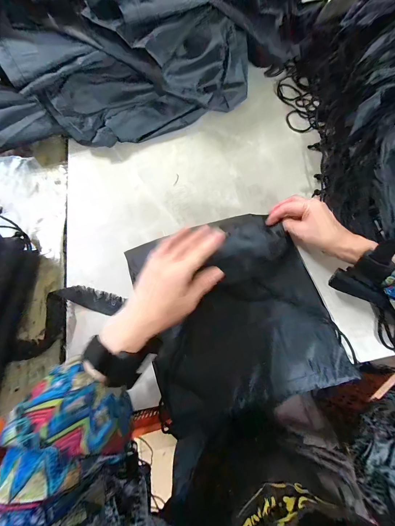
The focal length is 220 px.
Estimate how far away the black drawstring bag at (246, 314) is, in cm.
35.0
